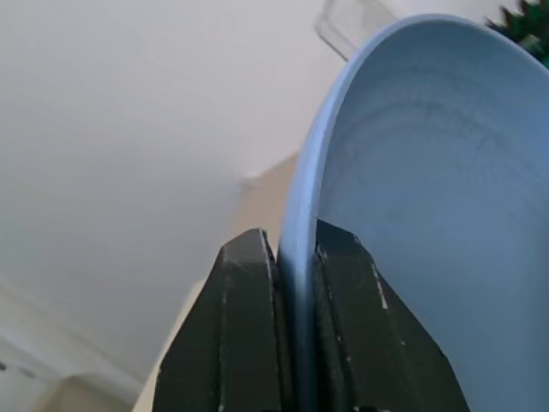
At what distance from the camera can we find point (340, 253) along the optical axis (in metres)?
0.08

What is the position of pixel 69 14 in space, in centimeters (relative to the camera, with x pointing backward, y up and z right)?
(-74.8, 26.7, -28.6)

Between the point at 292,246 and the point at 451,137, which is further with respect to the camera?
the point at 451,137

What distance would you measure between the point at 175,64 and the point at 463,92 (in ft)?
2.13

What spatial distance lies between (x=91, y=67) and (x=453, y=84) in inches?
28.64

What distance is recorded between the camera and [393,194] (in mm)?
149

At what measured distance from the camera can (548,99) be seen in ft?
0.62

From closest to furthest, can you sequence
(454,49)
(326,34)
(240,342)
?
(240,342), (454,49), (326,34)

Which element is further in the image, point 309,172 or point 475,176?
point 475,176

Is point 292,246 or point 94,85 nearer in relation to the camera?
point 292,246

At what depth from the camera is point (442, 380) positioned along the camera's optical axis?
0.211ft

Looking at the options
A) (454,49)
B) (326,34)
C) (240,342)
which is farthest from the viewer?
(326,34)

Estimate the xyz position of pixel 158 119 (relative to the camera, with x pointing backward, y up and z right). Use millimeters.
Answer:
(-836, 133, -178)

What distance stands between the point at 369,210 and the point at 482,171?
0.190 ft

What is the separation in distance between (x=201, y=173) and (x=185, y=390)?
854mm

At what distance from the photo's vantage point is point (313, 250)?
0.08 metres

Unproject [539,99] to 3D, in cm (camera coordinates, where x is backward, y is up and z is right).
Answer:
(-18.8, 3.5, 8.6)

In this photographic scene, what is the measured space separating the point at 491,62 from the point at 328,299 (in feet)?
0.41

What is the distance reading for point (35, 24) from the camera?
0.77m

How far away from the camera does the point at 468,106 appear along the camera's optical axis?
170mm

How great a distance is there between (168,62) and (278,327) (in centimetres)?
74.1

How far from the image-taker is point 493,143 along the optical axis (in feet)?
0.59

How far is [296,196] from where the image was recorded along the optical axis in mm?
83
